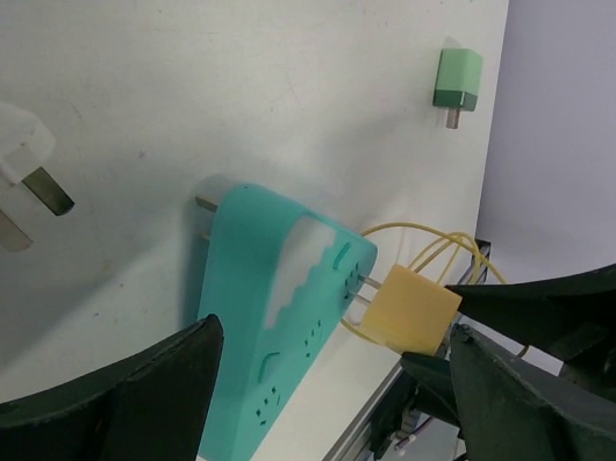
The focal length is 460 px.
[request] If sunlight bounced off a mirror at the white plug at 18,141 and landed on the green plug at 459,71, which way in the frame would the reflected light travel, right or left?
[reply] right
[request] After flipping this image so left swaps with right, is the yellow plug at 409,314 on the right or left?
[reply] left
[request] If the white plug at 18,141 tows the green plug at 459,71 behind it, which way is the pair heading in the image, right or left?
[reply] left
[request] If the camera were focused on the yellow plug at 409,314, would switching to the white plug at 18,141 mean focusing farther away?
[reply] no
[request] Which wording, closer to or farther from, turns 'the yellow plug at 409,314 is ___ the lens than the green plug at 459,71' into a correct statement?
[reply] closer to
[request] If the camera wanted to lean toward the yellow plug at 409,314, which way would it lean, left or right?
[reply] right
